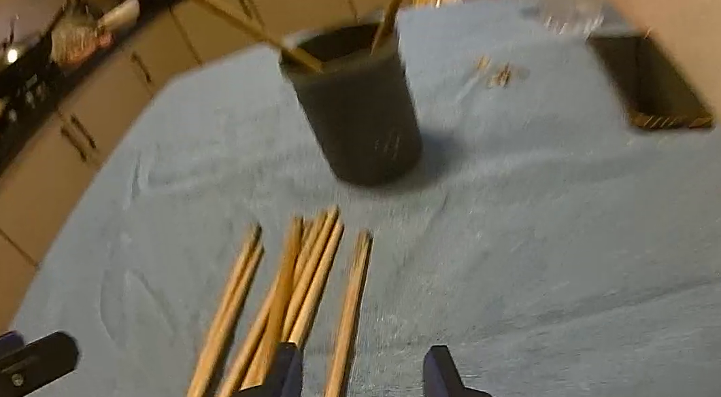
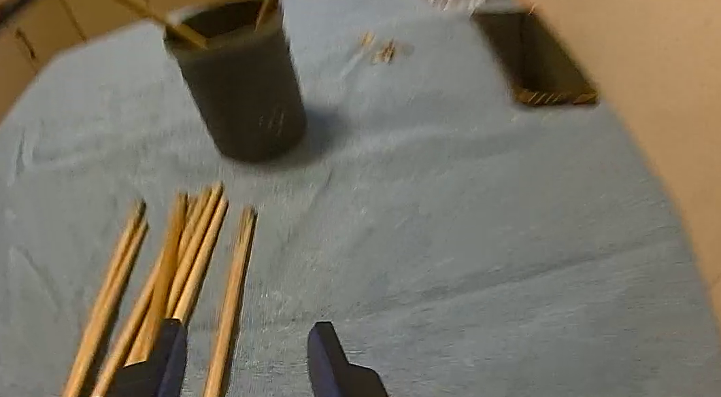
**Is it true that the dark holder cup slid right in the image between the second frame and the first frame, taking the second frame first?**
Yes

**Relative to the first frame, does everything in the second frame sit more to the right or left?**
Left

